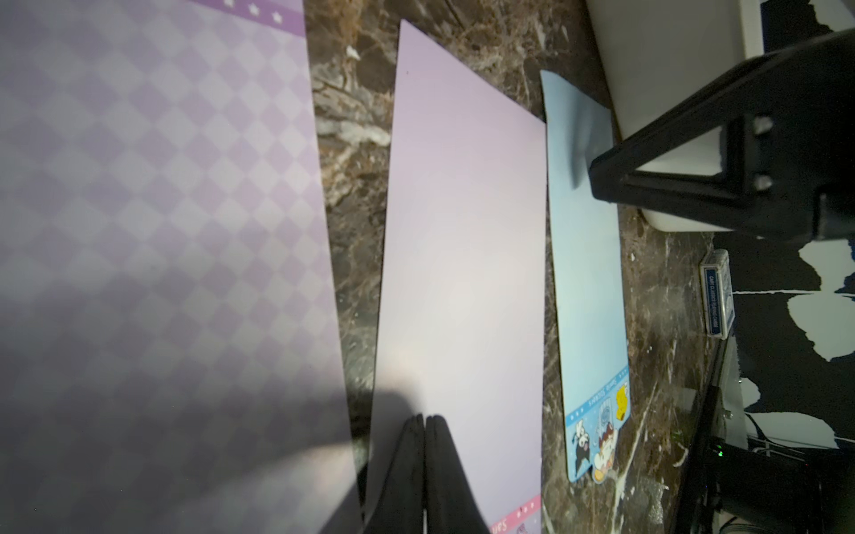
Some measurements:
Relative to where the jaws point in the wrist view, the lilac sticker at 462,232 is four centimetres up.
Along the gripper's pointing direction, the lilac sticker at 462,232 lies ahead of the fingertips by five centimetres.
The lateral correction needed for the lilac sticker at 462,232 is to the right.
